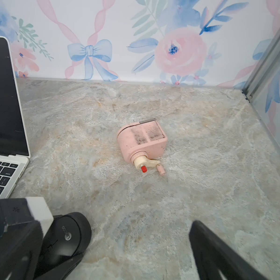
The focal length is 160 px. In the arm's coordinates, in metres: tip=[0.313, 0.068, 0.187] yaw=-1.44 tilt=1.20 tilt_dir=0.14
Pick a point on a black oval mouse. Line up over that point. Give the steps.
Black oval mouse: pixel (70, 232)
Where the gripper would land: (121, 267)
Gap right in the image ≈ -0.071 m
Gap up in the image ≈ 0.033 m
Image right, in the arm's axes = (cos(yaw), sin(yaw)) = (cos(-1.44), sin(-1.44)) = (0.130, -0.991)
Image up, in the arm's axes = (-sin(yaw), cos(yaw)) = (0.991, 0.130)
Move = gap right × image right + gap up × image up = -0.071 × (0.130, -0.991) + 0.033 × (0.991, 0.130) = (0.023, 0.075) m
Goal = tip + move = (0.313, 0.068) + (0.023, 0.075) = (0.336, 0.143) m
Length of the move = √(0.023² + 0.075²) = 0.078 m
Lined up to begin with (within 0.02 m)? 0.078 ≥ 0.02, so no
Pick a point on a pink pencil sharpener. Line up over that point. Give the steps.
Pink pencil sharpener: pixel (141, 143)
Where the gripper would land: (121, 267)
Gap right in the image ≈ 0.040 m
Gap up in the image ≈ 0.169 m
Image right, in the arm's axes = (cos(yaw), sin(yaw)) = (cos(-1.44), sin(-1.44)) = (0.130, -0.991)
Image up, in the arm's axes = (-sin(yaw), cos(yaw)) = (0.991, 0.130)
Move = gap right × image right + gap up × image up = 0.040 × (0.130, -0.991) + 0.169 × (0.991, 0.130) = (0.173, -0.018) m
Goal = tip + move = (0.313, 0.068) + (0.173, -0.018) = (0.486, 0.050) m
Length of the move = √(0.173² + (-0.018)²) = 0.174 m
Lined up to begin with (within 0.02 m)? 0.174 ≥ 0.02, so no
